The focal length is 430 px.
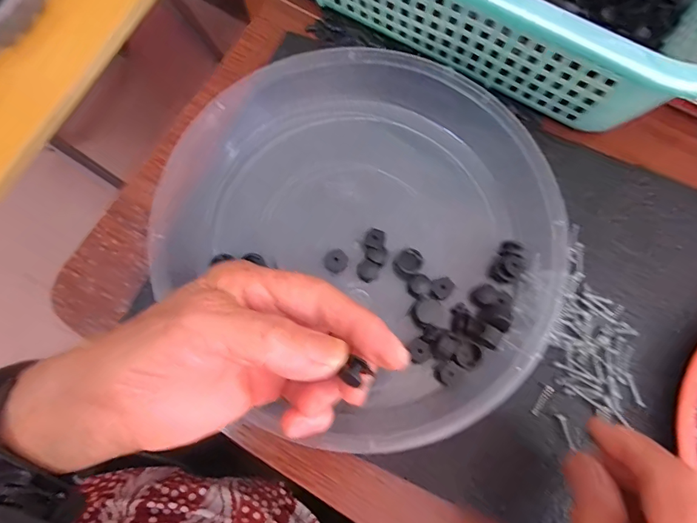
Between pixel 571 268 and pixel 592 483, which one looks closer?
pixel 592 483

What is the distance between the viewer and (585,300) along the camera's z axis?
27.8 centimetres

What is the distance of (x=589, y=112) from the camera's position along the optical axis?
28.0cm

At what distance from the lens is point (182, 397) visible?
18.9 cm

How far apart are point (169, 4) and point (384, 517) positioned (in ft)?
3.213

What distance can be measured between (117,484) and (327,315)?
259 millimetres

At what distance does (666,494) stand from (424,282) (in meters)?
0.147

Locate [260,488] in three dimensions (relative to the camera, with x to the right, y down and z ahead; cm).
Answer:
(-7.3, 18.6, 35.1)

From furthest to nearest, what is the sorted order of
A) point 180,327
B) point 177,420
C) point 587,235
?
point 587,235
point 177,420
point 180,327

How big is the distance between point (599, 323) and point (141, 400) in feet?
0.859

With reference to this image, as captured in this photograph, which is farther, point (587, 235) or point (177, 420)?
point (587, 235)

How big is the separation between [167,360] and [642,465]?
201mm

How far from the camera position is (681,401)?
0.834ft

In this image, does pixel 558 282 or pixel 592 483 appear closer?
pixel 592 483

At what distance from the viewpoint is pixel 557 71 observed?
0.860 feet

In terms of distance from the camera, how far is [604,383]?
10.49 inches

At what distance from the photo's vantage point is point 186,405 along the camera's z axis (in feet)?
0.629

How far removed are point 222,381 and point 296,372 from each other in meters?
0.051

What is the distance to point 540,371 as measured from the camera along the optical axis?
0.270 m

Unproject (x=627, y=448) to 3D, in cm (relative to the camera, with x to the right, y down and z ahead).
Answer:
(12.4, 8.3, 19.6)

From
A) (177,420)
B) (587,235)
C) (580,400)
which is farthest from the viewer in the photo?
(587,235)

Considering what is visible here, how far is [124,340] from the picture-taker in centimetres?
17.7

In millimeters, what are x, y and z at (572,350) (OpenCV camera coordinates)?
(138, 55, 272)
